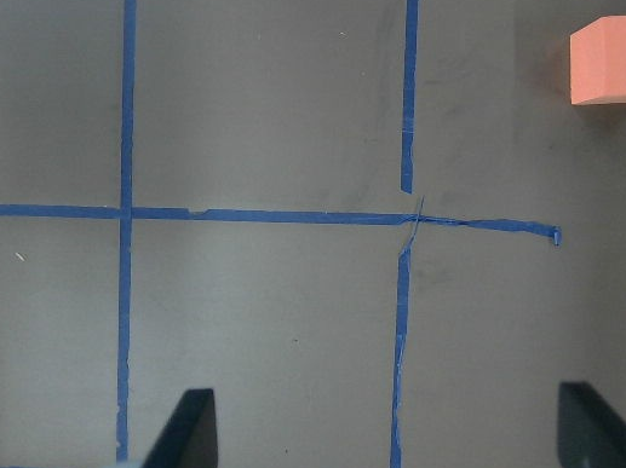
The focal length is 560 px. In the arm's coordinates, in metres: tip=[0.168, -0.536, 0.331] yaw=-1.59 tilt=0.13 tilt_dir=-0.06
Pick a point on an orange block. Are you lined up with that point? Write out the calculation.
Orange block: at (625, 56)
Spot straight below the gripper: (357, 269)
Gap right in the picture ≈ 0.207 m
Gap up in the picture ≈ 0.165 m
Picture right, in the arm's axes = (cos(yaw), sin(yaw)) = (cos(-1.59), sin(-1.59)) = (-0.019, -1.000)
Picture up, in the arm's axes = (-sin(yaw), cos(yaw)) = (1.000, -0.019)
Move = gap right · picture right + gap up · picture up = 0.207 · (-0.019, -1.000) + 0.165 · (1.000, -0.019) = (0.161, -0.210) m
Goal = tip + move = (0.168, -0.536) + (0.161, -0.210) = (0.329, -0.746) m
Length of the move = √(0.161² + (-0.210)²) = 0.265 m
Lined up (within 0.02 m)? 0.265 ≥ 0.02, so no
